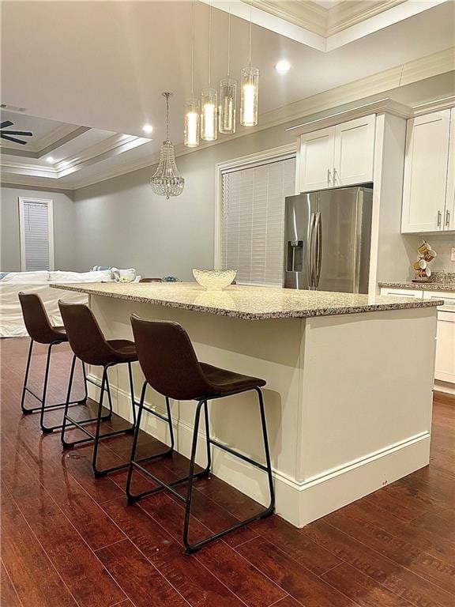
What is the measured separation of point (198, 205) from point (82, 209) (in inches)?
189

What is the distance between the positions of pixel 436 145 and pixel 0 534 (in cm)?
394

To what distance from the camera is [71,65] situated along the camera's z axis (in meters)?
4.00

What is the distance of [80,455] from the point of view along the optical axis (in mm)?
2545

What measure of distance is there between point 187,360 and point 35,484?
1.16 meters

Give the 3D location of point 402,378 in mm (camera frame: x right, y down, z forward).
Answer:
(877, 374, 2254)

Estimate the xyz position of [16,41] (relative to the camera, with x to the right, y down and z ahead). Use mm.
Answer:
(-1661, -2059, 3537)

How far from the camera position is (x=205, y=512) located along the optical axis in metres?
1.94

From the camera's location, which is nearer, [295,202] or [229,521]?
[229,521]

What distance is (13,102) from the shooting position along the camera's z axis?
496 cm

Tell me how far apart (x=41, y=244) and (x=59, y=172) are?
1.72 metres

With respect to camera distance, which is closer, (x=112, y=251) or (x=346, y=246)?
(x=346, y=246)

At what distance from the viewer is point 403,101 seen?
3.95 m

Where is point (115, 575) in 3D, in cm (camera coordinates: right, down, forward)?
(-39, 94, 156)

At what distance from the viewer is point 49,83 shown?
14.5ft

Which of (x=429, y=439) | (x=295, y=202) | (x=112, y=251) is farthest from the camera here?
(x=112, y=251)

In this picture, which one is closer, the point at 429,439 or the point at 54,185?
the point at 429,439

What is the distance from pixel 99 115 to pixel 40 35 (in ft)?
6.52

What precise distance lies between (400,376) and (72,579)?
166 centimetres

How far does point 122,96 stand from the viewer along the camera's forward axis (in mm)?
4758

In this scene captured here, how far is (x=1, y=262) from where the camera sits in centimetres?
988

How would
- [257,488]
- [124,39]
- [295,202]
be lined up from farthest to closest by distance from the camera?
[295,202], [124,39], [257,488]

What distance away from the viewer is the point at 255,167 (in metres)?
5.53
